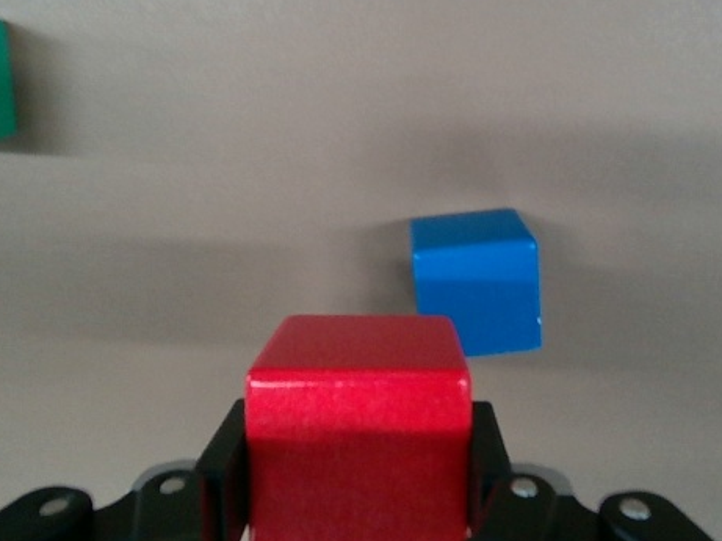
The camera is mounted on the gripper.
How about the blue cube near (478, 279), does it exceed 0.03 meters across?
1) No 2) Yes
2) Yes
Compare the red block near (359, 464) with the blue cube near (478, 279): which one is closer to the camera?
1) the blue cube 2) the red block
2) the red block
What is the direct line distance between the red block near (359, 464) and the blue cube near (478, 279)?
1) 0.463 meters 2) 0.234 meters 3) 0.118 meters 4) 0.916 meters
3) 0.118 meters
